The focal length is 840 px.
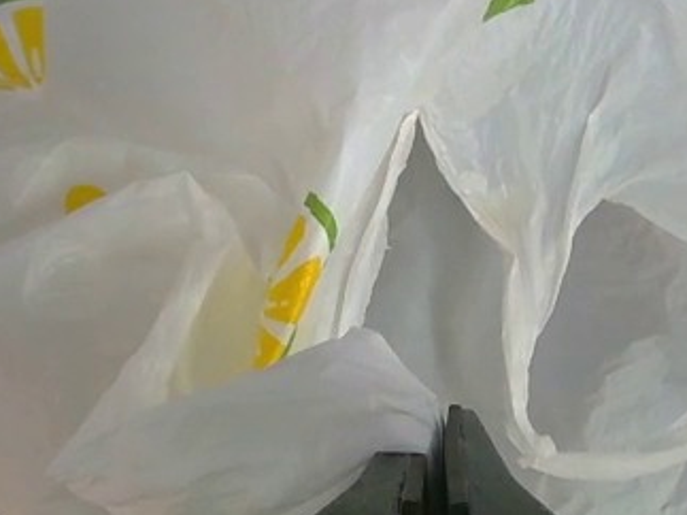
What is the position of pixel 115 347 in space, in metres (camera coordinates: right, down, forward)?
(-0.055, 0.023, 0.213)

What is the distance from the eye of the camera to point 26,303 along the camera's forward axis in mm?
215

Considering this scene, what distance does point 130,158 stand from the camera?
231 mm

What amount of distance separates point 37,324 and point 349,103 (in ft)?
0.311

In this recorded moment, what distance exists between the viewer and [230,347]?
20.2cm

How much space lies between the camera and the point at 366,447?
127mm

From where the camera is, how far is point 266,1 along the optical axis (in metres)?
0.235

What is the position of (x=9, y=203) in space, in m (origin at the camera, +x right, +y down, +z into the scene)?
(-0.084, -0.013, 0.224)

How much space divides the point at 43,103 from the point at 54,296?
0.212ft

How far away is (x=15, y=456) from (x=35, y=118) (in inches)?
3.62

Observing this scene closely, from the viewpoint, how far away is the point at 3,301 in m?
0.215

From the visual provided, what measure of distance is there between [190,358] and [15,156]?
7.5cm

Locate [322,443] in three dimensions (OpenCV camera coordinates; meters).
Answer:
(-0.003, 0.029, 0.130)

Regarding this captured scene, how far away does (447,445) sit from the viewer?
0.123 meters

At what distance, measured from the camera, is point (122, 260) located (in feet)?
0.706

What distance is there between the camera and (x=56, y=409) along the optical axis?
0.710ft
